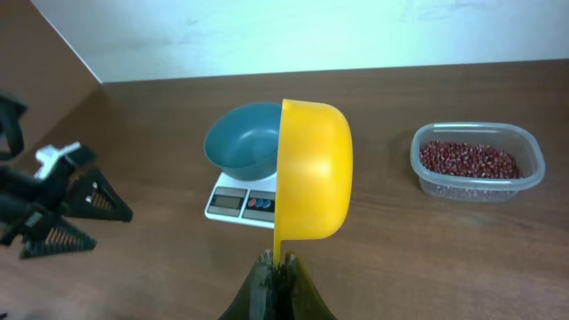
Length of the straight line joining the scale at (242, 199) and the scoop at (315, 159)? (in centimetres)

43.9cm

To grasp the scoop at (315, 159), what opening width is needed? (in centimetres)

2.8cm

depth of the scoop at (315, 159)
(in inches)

4.1in

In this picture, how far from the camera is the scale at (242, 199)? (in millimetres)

528mm

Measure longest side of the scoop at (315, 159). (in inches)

2.1in

